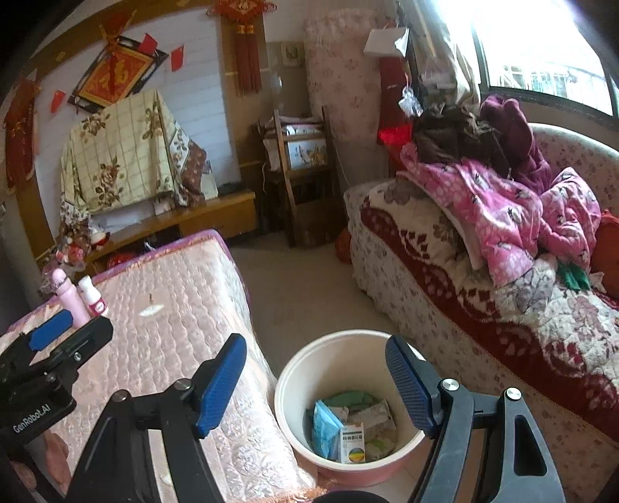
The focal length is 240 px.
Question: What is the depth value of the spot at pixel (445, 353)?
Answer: That's 0.599 m.

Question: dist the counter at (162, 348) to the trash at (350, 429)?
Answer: They're about 0.401 m apart.

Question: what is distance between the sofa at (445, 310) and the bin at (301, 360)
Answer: Just about 0.371 m.

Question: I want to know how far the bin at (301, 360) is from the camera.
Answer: Around 0.415 m.

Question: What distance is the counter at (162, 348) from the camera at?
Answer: That's 0.343 m.

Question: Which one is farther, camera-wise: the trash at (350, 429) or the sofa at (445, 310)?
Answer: That would be the sofa.

